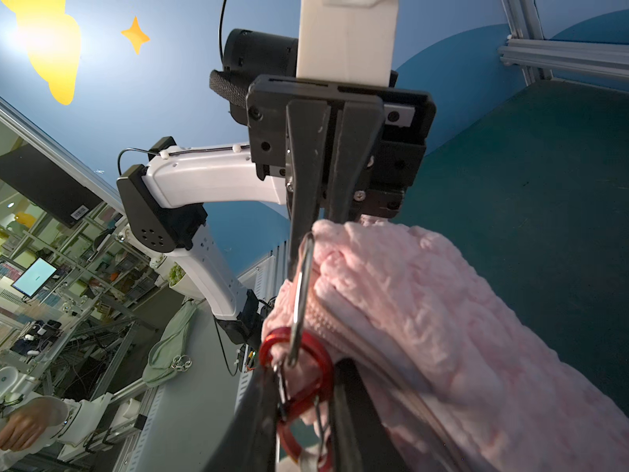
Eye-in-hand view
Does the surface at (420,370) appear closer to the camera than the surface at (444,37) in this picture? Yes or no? Yes.
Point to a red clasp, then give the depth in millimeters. (322,361), 79 millimeters
